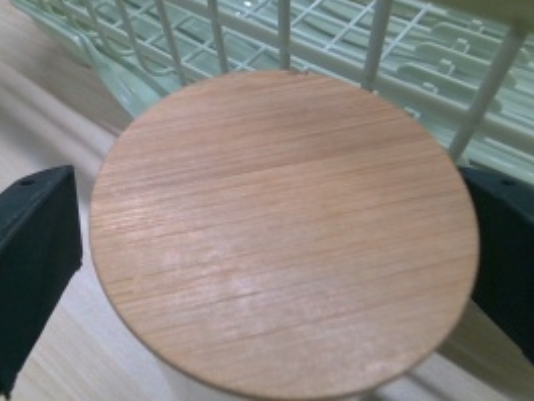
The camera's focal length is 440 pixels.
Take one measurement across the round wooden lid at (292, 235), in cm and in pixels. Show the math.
Physical span ≈ 5.9 cm
Edge pixels: (89, 235), (478, 235)
Apparent span = 478 - 89 = 389 px
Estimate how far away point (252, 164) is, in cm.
8.4
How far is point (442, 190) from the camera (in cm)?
6.8
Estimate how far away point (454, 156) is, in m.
0.129
